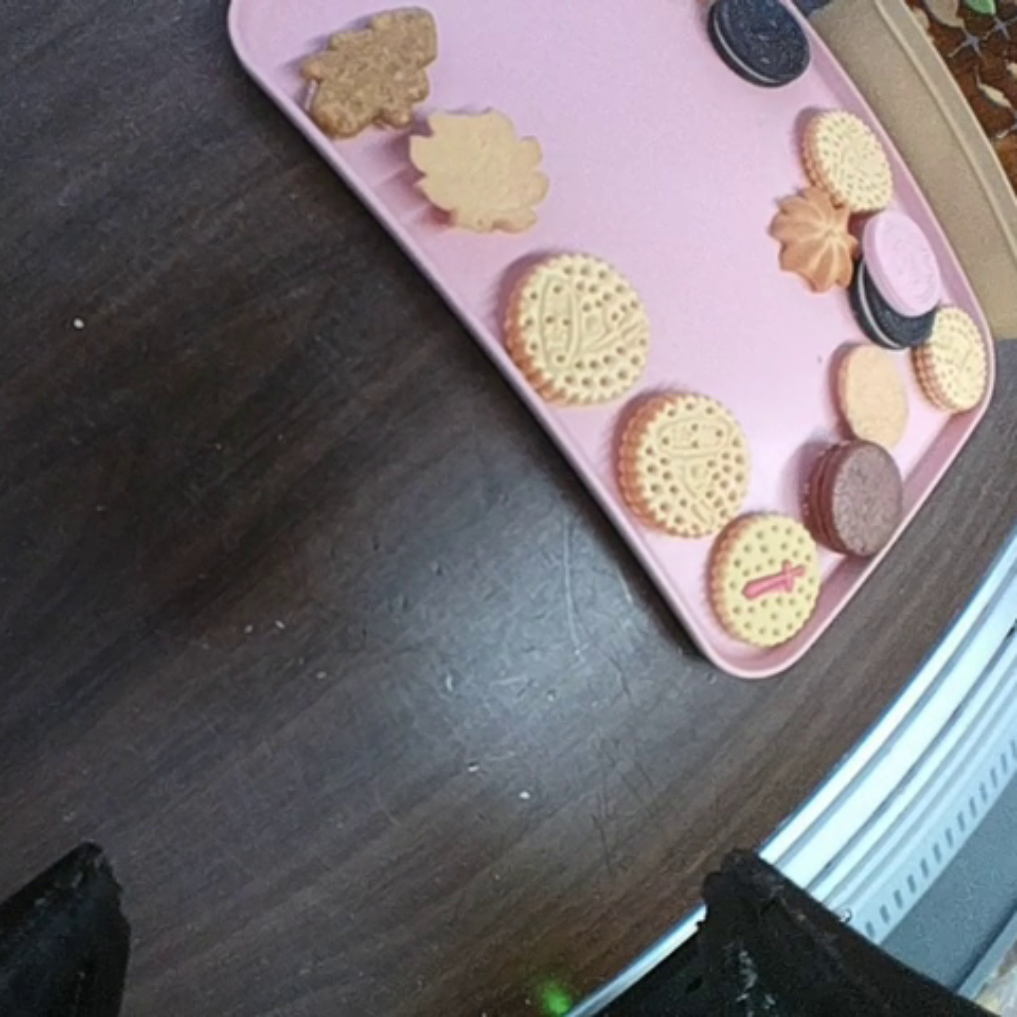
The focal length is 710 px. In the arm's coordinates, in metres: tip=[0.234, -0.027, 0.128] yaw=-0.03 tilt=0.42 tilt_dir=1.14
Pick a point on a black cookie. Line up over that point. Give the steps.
Black cookie: pixel (761, 43)
Spot straight below the gripper: (344, 686)
Error right in the picture ≈ 0.160 m
Error up in the picture ≈ 0.244 m
Picture right, in the arm's axes = (cos(yaw), sin(yaw)) = (cos(-0.03), sin(-0.03)) = (1.000, -0.030)
Picture up, in the arm's axes = (-sin(yaw), cos(yaw)) = (0.030, 1.000)
Move = error right · picture right + error up · picture up = 0.160 · (1.000, -0.030) + 0.244 · (0.030, 1.000) = (0.167, 0.239) m
Target = tip + move = (0.234, -0.027) + (0.167, 0.239) = (0.401, 0.212) m
Distance to move = √(0.167² + 0.239²) = 0.292 m
Lined up already (within 0.02 m)? 0.292 ≥ 0.02, so no
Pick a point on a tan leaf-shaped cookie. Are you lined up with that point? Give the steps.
Tan leaf-shaped cookie: pixel (479, 170)
Spot straight below the gripper: (344, 686)
Error right in the picture ≈ 0.037 m
Error up in the picture ≈ 0.157 m
Picture right, in the arm's axes = (cos(yaw), sin(yaw)) = (cos(-0.03), sin(-0.03)) = (1.000, -0.030)
Picture up, in the arm's axes = (-sin(yaw), cos(yaw)) = (0.030, 1.000)
Move = error right · picture right + error up · picture up = 0.037 · (1.000, -0.030) + 0.157 · (0.030, 1.000) = (0.042, 0.156) m
Target = tip + move = (0.234, -0.027) + (0.042, 0.156) = (0.276, 0.129) m
Distance to move = √(0.042² + 0.156²) = 0.162 m
Lined up (within 0.02 m)? 0.162 ≥ 0.02, so no
